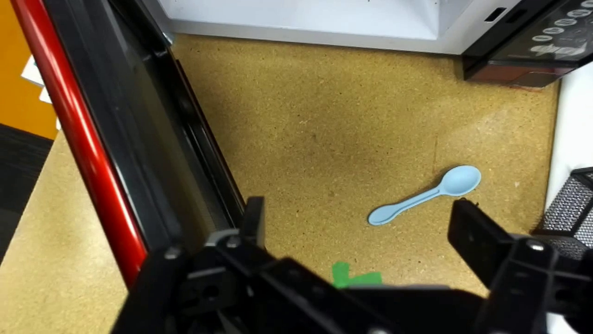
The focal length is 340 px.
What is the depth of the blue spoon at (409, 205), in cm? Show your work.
Actual size: about 14.3 cm
Edge pixels: (372, 224), (478, 171)
Size in the image = sqrt((478 - 372)^2 + (224 - 171)^2) = 119 px
Depth = focal length * actual size / size in the image = 340 * 14.3 / 119 = 40.9 cm
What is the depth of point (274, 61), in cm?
42.6
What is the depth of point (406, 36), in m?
0.374
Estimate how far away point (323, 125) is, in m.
0.417
